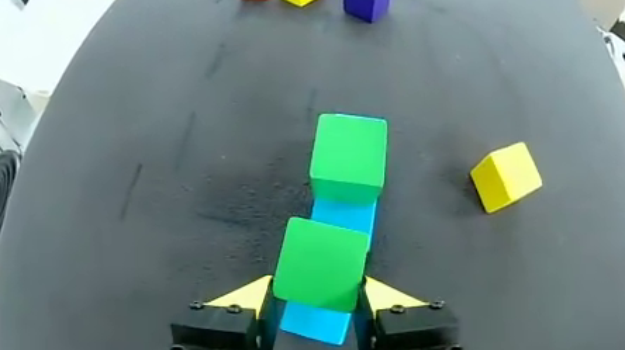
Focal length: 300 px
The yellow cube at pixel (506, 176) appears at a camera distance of 5.6in.
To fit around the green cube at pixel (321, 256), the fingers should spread 1.2in.
